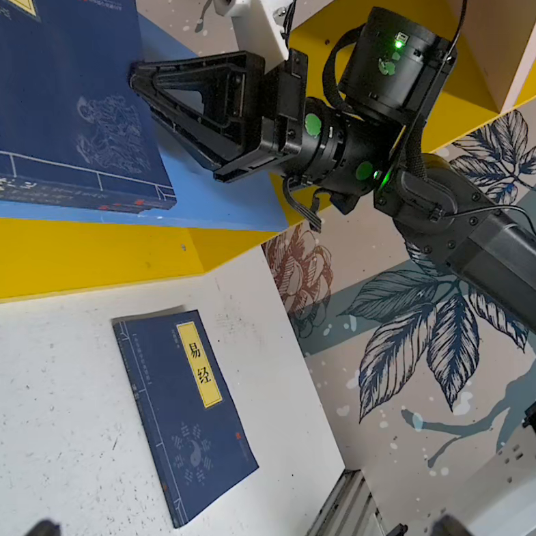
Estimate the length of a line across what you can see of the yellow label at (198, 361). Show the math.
Physical size ≈ 9.2 cm
Edges: (185, 323), (214, 404)
Size in the image = √((214 - 185)² + (404 - 323)²) = 86 px
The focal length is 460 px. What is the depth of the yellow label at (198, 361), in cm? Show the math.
Depth = focal length × physical size / size in the image = 460 × 9.2 / 86 = 49.2 cm
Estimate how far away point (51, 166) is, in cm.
20.6
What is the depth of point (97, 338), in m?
0.427
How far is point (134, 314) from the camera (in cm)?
48.4
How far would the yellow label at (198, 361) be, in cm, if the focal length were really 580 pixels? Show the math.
Depth = focal length × physical size / size in the image = 580 × 9.2 / 86 = 62.0 cm
